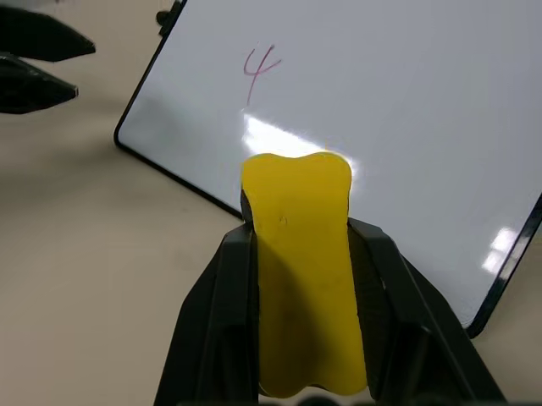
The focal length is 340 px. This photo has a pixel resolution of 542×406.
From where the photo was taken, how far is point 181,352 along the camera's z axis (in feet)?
0.19

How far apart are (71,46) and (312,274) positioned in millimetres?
225

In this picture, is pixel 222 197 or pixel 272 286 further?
pixel 222 197

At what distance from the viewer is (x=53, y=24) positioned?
0.21 metres

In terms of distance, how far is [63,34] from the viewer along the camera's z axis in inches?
8.27

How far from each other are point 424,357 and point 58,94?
0.615ft

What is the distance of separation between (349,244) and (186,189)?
176 mm

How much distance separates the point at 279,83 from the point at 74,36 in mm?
136

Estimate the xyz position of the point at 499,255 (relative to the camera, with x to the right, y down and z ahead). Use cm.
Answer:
(11.2, 2.5, 15.9)

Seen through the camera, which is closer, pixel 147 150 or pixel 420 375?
pixel 420 375

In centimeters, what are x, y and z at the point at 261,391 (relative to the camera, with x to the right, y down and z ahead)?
(-0.1, 4.6, 8.0)

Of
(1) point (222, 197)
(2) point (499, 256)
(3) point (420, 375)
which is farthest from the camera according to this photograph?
(1) point (222, 197)

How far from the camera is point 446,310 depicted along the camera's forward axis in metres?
0.07

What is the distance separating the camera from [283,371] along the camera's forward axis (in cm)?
8.0

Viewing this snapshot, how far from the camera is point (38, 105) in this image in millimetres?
163

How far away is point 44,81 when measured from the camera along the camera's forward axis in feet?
0.52

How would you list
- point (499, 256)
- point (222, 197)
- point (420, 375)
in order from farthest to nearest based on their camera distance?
point (222, 197)
point (499, 256)
point (420, 375)

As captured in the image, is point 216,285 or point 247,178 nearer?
point 216,285

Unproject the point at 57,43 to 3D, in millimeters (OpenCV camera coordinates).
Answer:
(-134, -102, 211)

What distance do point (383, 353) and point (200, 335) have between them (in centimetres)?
3.7

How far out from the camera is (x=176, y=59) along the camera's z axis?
0.839 feet

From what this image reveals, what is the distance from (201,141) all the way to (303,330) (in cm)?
17.9

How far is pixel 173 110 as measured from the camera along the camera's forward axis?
0.820 feet
